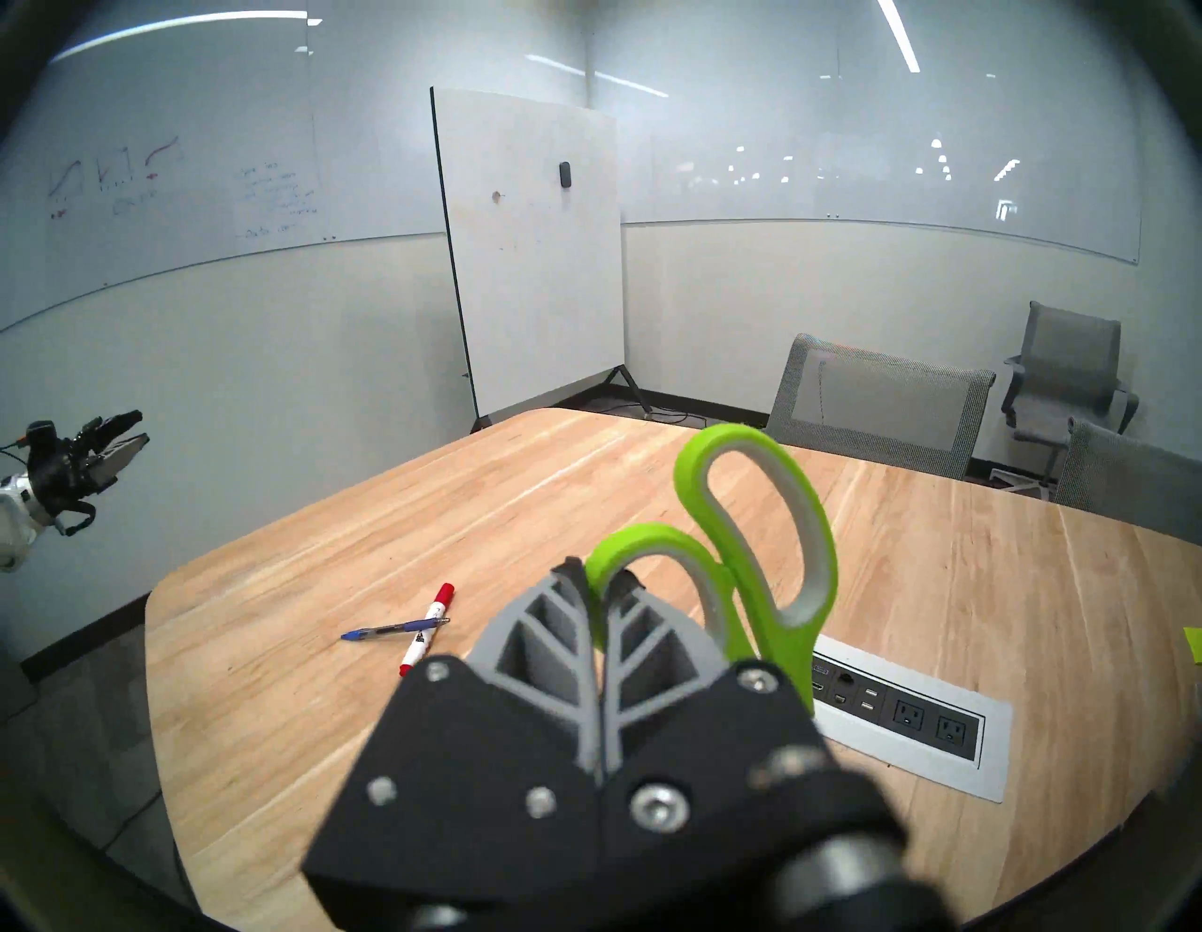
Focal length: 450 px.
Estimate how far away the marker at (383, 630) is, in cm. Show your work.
Physical size ≈ 13.0 cm
Endpoints: (340, 637), (449, 621)
Apparent size = √((449 - 340)² + (637 - 621)²) = 110 px
Distance from the camera = focal length × physical size / apparent size = 450 × 13.0 / 110 = 53.2 cm
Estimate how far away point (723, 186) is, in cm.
237.4
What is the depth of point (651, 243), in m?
2.776
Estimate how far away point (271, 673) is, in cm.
45.4
